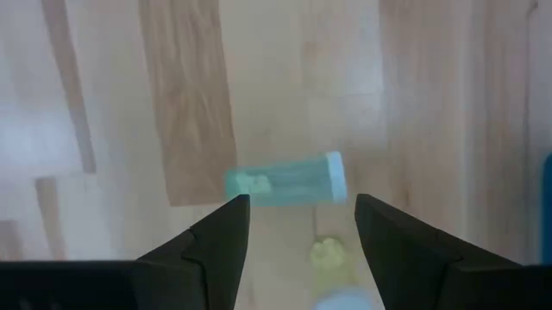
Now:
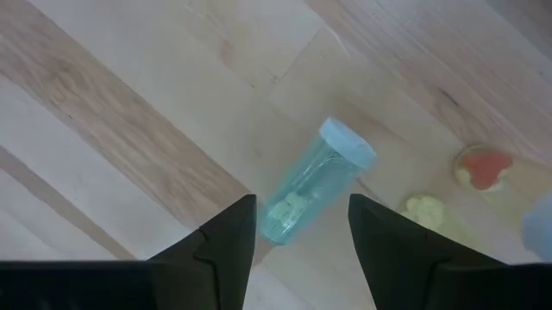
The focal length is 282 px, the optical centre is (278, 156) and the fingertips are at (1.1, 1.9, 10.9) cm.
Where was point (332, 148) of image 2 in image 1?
[329, 173]
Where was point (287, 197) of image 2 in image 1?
[257, 177]
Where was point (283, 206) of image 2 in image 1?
[250, 180]
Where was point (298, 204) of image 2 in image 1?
[263, 186]
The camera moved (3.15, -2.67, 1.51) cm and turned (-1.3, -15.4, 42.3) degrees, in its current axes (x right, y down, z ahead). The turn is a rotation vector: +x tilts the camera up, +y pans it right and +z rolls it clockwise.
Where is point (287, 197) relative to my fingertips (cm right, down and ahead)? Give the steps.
Match in image 1: (257, 177)
Lens distortion: small
With the camera's turn undone = (257, 177) rotated by (1.3, 15.4, -42.3) degrees = (345, 153)
Disparity in x = 345 − 287 = 58 px
Pixels from centre = 345 − 278 = 67 px
Depth = (focal length × move right − pixels from centre × move ahead) / disparity = (282 × 3.15 − 67 × 1.51) / 58 = (888.3 − 101.17) / 58 = 787.13 / 58 = 13.6 cm
Right of the camera = (x − centre x) × depth / focal length = (287 − 278) × 13.6 / 282 = 0.4 cm
Down from the camera = (y − centre y) × depth / focal length = (197 − 156) × 13.6 / 282 = 2.0 cm
Offset = (right, down, depth) − fingertips = (0.4, 2.0, 13.6) − (1.1, 1.9, 10.9) = (-0.7, 0.1, 2.7) cm
Would closing now pinch that exact spot? no
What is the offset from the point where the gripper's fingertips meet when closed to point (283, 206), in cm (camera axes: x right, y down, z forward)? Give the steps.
Match in image 1: (250, 180)
Lens distortion: small
With the camera's turn undone = (250, 180) rotated by (1.3, 15.4, -42.3) degrees = (341, 160)
Disparity in x = 341 − 283 = 58 px
Pixels from centre = 341 − 278 = 63 px
Depth = (focal length × move right − pixels from centre × move ahead) / disparity = (282 × 3.15 − 63 × 1.51) / 58 = (888.3 − 95.13) / 58 = 793.17 / 58 = 13.7 cm
Right of the camera = (x − centre x) × depth / focal length = (283 − 278) × 13.7 / 282 = 0.2 cm
Down from the camera = (y − centre y) × depth / focal length = (206 − 156) × 13.7 / 282 = 2.4 cm
Offset = (right, down, depth) − fingertips = (0.2, 2.4, 13.7) − (1.1, 1.9, 10.9) = (-0.9, 0.5, 2.8) cm
Would closing now pinch that exact spot? no
